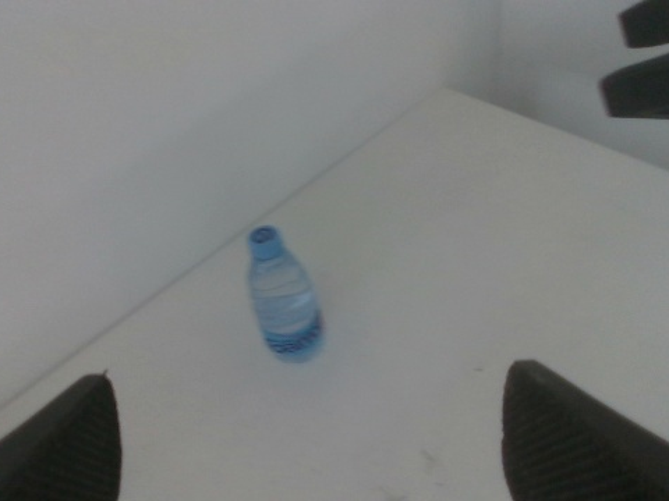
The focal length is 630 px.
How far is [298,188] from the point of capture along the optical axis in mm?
860

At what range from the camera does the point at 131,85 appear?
606 millimetres

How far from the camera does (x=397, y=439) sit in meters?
0.592

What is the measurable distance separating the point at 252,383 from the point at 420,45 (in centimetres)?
52.9

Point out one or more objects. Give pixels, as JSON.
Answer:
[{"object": "water bottle", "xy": [286, 295]}]

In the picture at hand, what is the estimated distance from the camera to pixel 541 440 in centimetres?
10.5

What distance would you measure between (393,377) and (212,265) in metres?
0.281

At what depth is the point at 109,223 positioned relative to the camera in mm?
669

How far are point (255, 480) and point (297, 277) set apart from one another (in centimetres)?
19.2

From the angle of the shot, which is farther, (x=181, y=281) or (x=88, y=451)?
(x=181, y=281)

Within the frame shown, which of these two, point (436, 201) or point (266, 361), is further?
point (436, 201)

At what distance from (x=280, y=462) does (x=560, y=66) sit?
723 mm

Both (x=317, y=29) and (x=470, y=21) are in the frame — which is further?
(x=470, y=21)

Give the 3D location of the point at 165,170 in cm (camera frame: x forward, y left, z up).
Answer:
(68.8, 18.7, 8.9)

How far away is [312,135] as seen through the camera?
83.3 centimetres

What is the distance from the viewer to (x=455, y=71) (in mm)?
984

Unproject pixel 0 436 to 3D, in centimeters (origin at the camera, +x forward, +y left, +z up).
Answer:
(65.6, 35.6, -19.9)

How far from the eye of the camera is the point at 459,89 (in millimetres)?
1017
